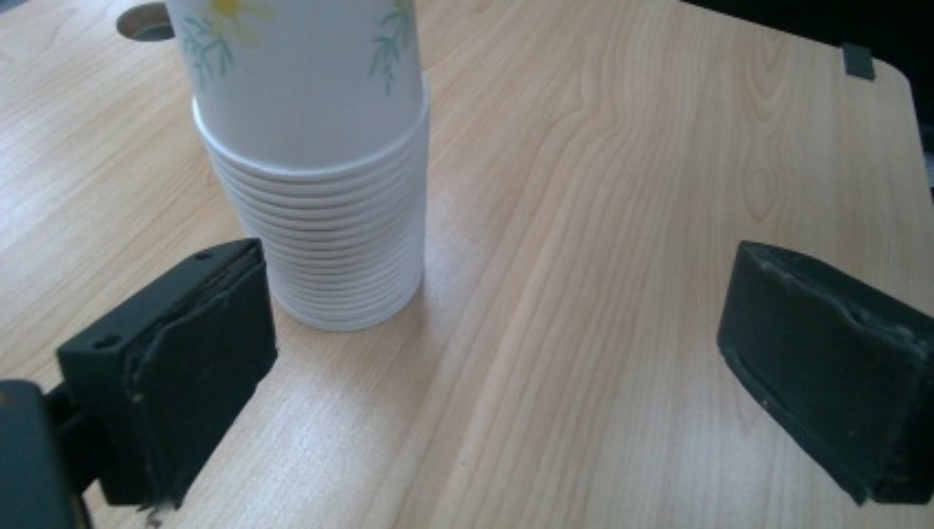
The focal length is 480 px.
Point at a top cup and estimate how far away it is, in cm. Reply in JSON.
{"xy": [302, 67], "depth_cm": 11.1}
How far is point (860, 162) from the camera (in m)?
0.31
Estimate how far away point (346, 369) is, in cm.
20.2
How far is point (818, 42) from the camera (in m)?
0.40
